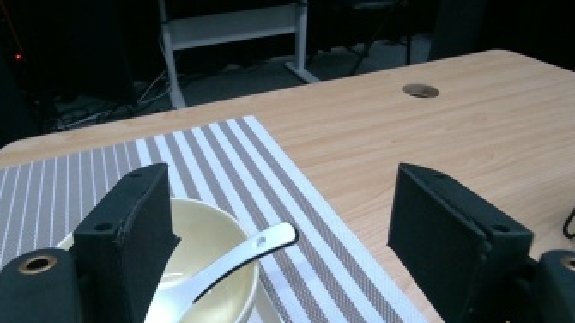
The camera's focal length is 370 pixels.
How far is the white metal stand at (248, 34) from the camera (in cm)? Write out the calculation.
Physical size ~ 79.7 cm
Opposite edges: (161, 44), (306, 29)
Size in the image = sqrt((306 - 161)**2 + (44 - 29)**2) = 146 px
Depth = focal length * physical size / size in the image = 370 * 79.7 / 146 = 202.0 cm
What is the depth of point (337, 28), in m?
2.347
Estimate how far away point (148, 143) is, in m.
0.437
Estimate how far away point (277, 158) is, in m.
0.402
